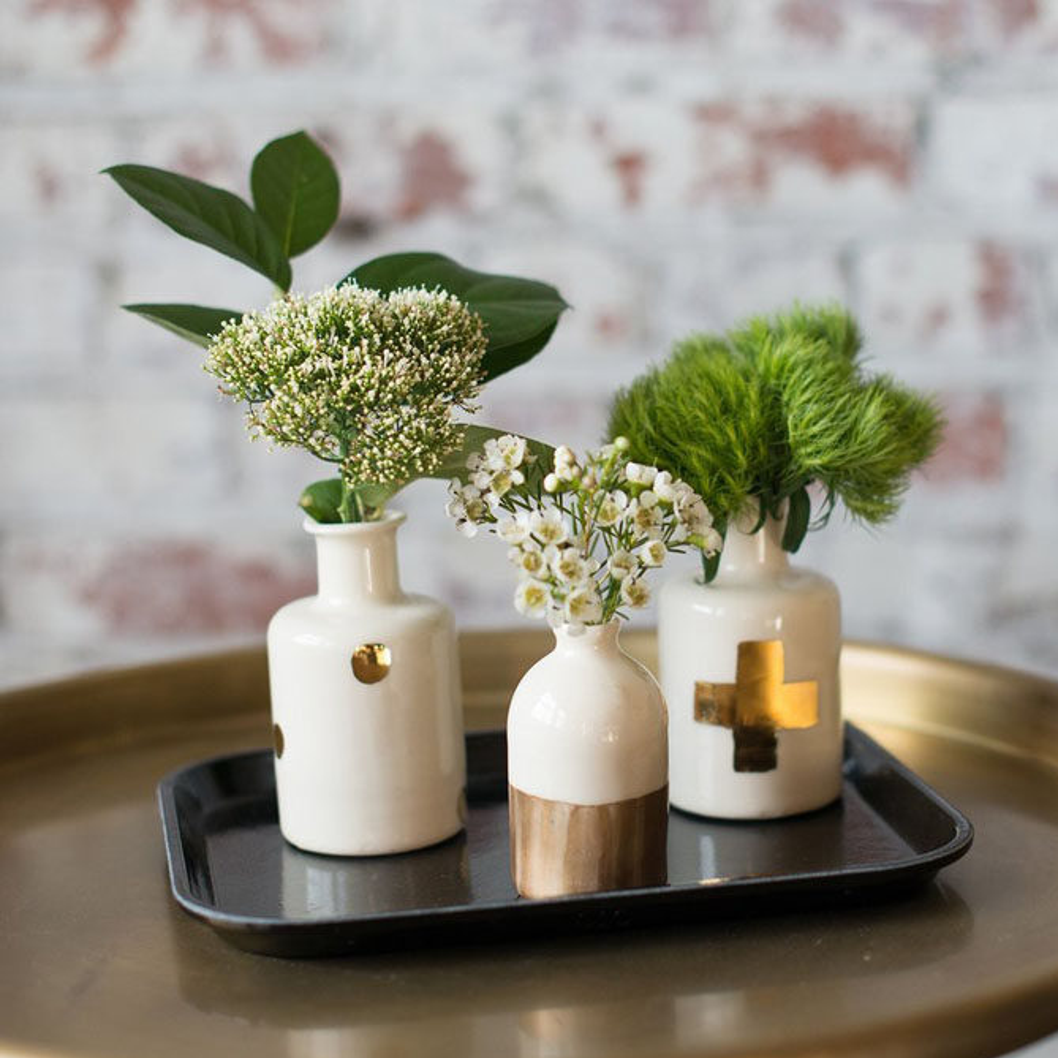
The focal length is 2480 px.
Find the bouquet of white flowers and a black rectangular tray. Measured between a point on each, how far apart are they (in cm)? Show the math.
Bouquet of white flowers: pixel (581, 527), depth: about 72.0 cm
Black rectangular tray: pixel (481, 883), depth: about 74.9 cm
Offset in the image plane: about 11.1 cm
Depth offset = 74.9 - 72.0 = 2.9 cm
Distance = sqrt(offset in the image plane^2 + depth offset^2) = sqrt(11.1^2 + 2.9^2) = 11.5 cm
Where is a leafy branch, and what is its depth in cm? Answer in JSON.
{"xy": [298, 230], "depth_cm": 80.4}
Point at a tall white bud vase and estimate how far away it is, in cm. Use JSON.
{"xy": [366, 702], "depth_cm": 75.9}
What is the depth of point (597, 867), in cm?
72.0
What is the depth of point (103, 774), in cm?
87.2
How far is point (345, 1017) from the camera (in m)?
0.66
